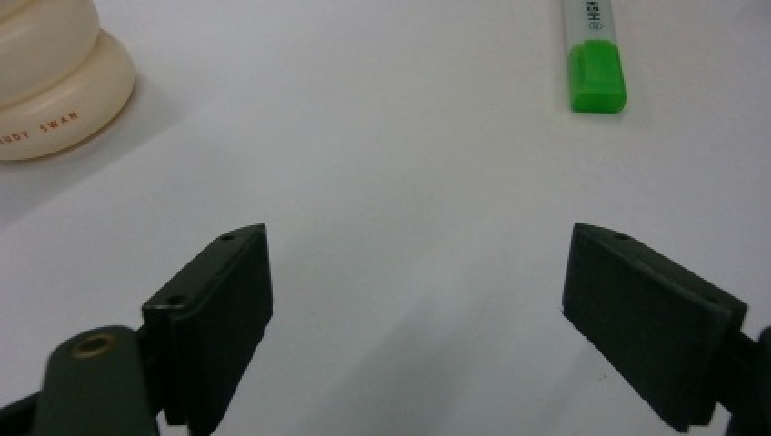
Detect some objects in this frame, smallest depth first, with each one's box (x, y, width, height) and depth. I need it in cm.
1. cream plastic round object: [0, 0, 100, 107], 18.4 cm
2. green highlighter marker: [564, 0, 63, 113], 19.0 cm
3. cream plastic round object: [0, 31, 135, 129], 20.3 cm

